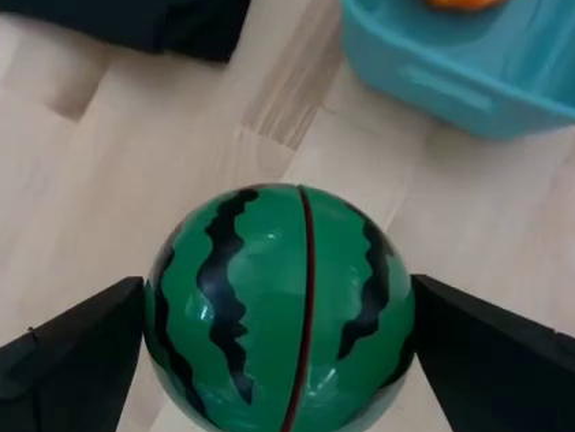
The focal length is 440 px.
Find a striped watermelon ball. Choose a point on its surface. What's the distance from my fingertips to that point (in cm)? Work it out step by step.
Where the fingertips would meet: pixel (274, 292), depth ≈ 10.9 cm
Striped watermelon ball: pixel (279, 311), depth ≈ 8.0 cm
Ahead = object depth - fingertip depth = 8.0 - 10.9 = -2.9 cm
Right of the fingertips ≈ -0.2 cm
Down from the fingertips ≈ -0.2 cm
Total distance = √(ahead² + right² + down²) = √((-2.9)² + (-0.2)² + (-0.2)²) = 2.9 cm
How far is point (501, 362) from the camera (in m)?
0.072
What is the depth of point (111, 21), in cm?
17.4
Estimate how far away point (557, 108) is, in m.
0.116
